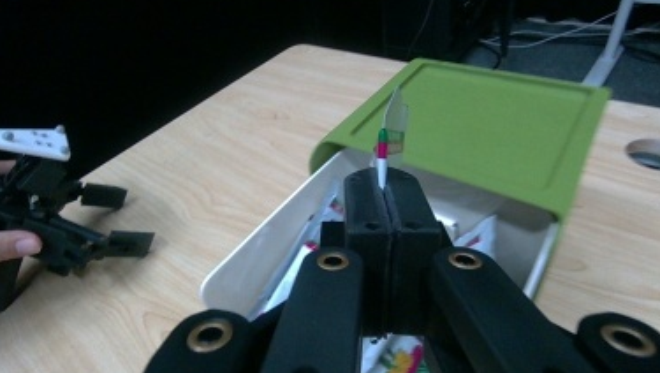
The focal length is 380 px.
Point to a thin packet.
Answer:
[393, 131]

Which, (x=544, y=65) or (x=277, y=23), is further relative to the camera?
(x=544, y=65)

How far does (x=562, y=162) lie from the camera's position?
0.633 ft

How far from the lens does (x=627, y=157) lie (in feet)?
1.181

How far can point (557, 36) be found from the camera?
1.823 m

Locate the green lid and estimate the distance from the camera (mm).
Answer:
(486,124), 233 mm

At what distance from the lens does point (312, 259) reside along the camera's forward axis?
7.4cm

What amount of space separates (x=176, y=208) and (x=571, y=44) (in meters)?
2.004

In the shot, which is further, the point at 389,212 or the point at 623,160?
the point at 623,160

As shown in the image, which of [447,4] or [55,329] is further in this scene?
[447,4]

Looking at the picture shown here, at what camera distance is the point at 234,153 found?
0.469 meters

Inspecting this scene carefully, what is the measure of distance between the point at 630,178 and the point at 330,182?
29.1cm

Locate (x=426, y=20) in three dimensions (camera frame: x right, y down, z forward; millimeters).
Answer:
(384, -659, 1498)

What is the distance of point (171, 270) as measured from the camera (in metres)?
0.351

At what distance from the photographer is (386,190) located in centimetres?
10.3

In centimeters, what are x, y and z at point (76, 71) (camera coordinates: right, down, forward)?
(-46.9, -21.4, 71.3)

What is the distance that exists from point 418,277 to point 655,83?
1903 millimetres

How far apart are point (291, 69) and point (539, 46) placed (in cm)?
167.2

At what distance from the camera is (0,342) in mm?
326
